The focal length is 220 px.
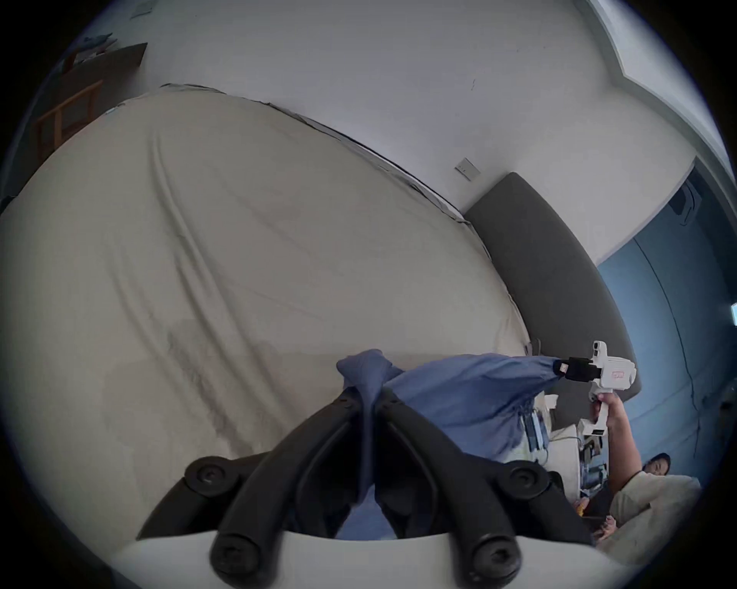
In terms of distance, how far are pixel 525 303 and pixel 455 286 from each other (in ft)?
2.122

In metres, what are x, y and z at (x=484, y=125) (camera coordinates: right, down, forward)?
(0.661, -0.972, 0.875)

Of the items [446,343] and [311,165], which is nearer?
[446,343]

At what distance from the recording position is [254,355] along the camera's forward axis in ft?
0.757

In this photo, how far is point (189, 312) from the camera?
0.662ft

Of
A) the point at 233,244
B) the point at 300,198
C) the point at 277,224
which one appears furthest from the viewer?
the point at 300,198

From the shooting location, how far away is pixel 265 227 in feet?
1.117

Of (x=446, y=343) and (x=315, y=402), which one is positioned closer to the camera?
(x=315, y=402)

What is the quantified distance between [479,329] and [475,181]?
1134mm

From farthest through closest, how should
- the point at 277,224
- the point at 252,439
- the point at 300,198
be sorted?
the point at 300,198
the point at 277,224
the point at 252,439

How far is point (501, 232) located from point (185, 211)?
146.7 centimetres

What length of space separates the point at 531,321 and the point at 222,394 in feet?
4.085

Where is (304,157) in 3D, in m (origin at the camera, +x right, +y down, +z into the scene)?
(-0.193, -0.419, 0.556)

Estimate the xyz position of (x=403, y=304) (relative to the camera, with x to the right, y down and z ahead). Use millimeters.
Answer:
(72, 19, 450)

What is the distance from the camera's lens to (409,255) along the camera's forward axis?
1.888 ft

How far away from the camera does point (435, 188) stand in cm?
127.1

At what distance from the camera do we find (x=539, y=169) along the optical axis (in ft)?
3.611

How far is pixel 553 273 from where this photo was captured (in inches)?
33.68

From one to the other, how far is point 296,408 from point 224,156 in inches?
21.13

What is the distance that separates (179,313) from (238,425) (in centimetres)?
14.5

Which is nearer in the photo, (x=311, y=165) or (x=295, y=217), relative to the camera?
(x=295, y=217)

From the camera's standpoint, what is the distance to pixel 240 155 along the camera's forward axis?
398 millimetres

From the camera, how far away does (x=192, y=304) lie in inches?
8.21
